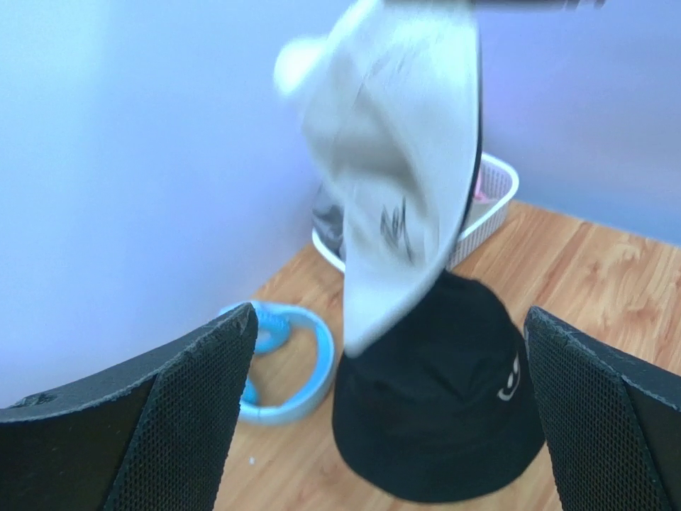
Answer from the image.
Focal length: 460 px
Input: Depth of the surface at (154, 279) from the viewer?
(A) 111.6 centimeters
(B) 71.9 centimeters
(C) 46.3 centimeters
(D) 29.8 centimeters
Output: B
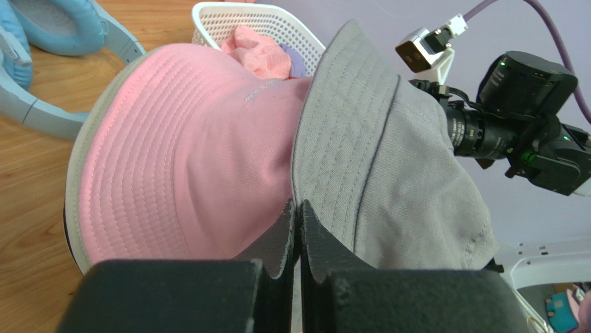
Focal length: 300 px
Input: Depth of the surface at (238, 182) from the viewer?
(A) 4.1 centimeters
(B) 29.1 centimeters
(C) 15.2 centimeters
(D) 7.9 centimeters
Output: C
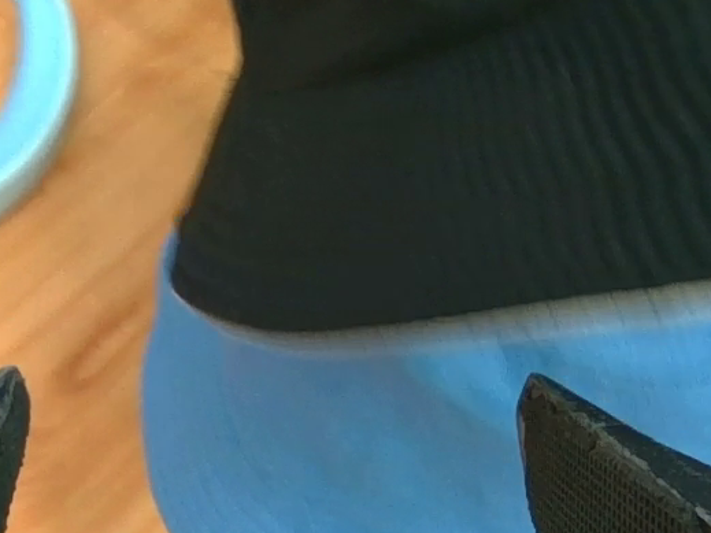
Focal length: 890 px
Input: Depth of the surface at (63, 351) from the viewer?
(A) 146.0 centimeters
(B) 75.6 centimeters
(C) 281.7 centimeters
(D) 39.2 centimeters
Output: D
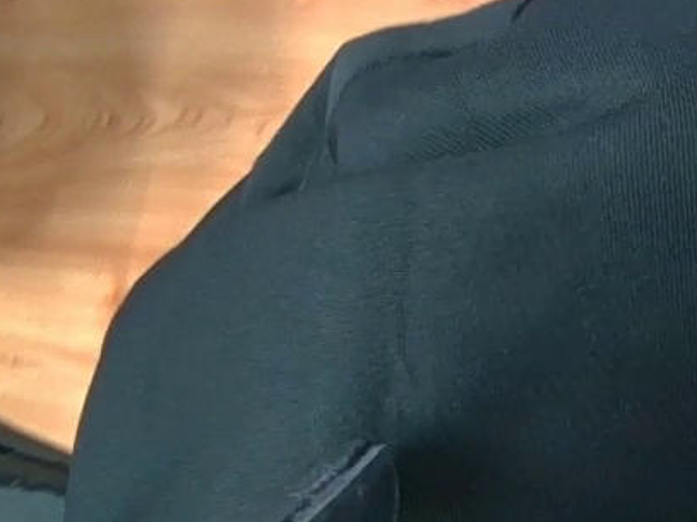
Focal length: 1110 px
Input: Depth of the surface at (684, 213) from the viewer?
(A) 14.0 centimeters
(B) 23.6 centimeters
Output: A
